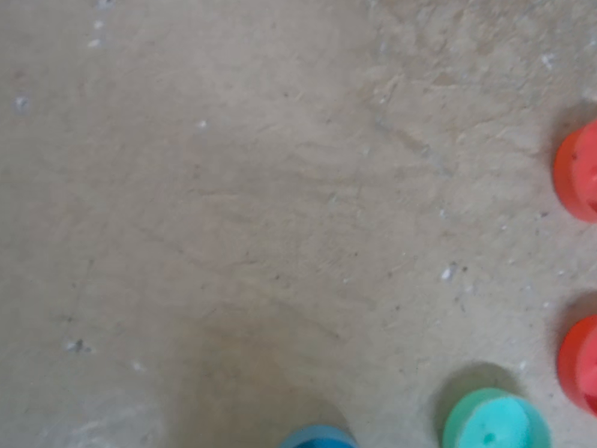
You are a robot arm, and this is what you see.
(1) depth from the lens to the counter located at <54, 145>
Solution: 9.5 cm
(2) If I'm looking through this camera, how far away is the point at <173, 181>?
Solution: 9.8 cm
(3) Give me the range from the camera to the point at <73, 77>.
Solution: 9.7 cm
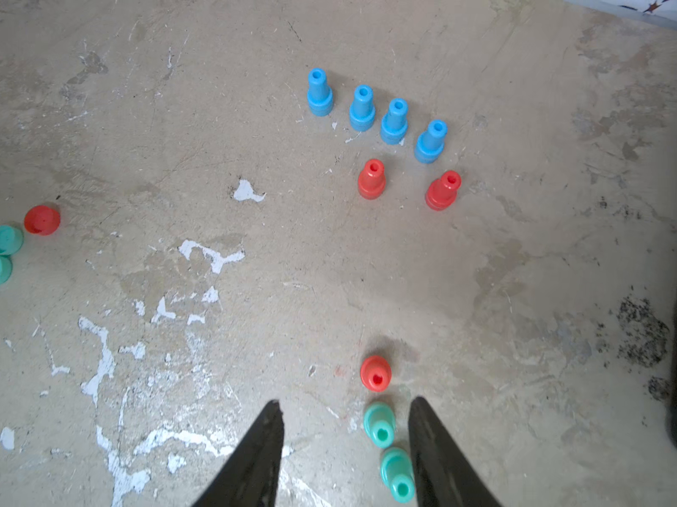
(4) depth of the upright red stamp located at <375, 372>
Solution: 21.4 cm
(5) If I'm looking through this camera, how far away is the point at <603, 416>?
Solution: 23.9 cm
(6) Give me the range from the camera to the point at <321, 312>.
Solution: 25.9 cm
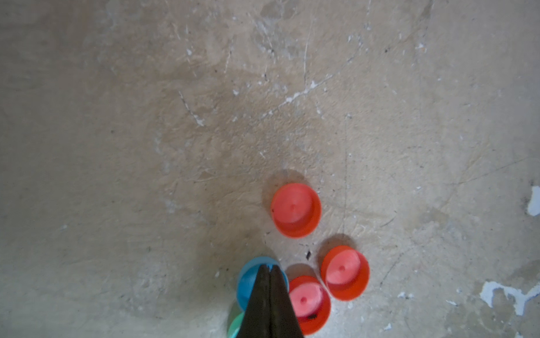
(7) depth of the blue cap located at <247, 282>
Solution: 9.5 cm
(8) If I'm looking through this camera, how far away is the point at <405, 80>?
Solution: 11.8 cm
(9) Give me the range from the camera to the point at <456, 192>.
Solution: 12.9 cm
